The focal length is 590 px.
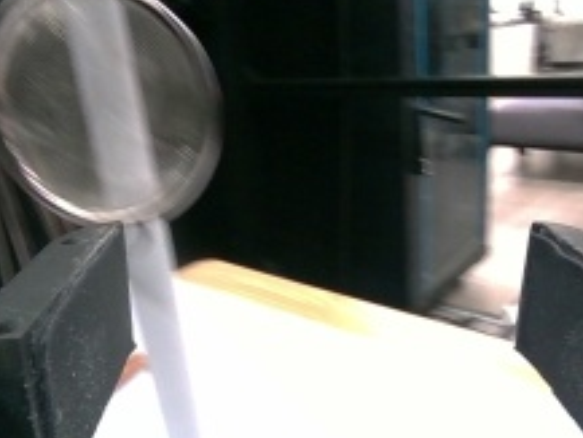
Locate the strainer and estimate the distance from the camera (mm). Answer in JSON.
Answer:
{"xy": [103, 92], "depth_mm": 165}

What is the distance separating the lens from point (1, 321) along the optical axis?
0.232 feet

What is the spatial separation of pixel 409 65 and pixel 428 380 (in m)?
1.20

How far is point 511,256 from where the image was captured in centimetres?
225.4

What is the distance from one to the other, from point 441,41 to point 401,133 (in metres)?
0.33

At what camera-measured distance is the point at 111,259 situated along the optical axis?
9.7 cm

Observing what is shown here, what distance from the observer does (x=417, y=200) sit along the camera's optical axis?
1.62 meters

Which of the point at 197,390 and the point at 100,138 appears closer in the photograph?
the point at 100,138

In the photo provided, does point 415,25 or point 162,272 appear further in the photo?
point 415,25

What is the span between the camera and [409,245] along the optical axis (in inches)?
64.26

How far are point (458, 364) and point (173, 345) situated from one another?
286 millimetres

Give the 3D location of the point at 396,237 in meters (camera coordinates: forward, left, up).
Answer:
(1.607, -0.288, -0.053)

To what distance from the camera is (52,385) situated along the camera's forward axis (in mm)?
72

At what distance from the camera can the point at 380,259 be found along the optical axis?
1644 mm

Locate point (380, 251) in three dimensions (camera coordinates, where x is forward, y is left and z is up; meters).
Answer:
(1.636, -0.248, -0.092)

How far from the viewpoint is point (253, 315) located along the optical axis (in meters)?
0.56

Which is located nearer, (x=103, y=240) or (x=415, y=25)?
(x=103, y=240)

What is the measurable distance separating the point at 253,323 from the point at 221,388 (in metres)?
0.10
